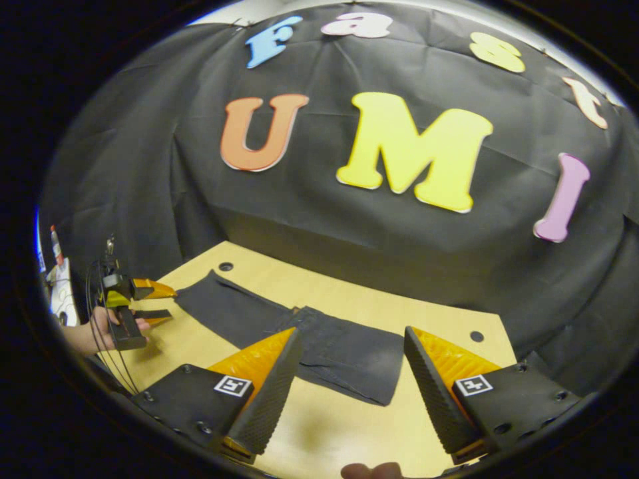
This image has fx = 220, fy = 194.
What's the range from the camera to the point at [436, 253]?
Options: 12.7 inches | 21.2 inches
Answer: 21.2 inches
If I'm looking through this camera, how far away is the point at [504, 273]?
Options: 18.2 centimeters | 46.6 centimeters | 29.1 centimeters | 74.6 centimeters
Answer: 46.6 centimeters
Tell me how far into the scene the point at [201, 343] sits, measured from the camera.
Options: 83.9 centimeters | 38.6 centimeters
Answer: 38.6 centimeters
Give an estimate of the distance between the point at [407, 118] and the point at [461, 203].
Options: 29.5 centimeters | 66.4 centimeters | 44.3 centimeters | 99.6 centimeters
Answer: 29.5 centimeters
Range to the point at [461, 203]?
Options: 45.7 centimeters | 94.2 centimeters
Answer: 45.7 centimeters
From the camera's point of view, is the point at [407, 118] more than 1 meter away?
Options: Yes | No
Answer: No
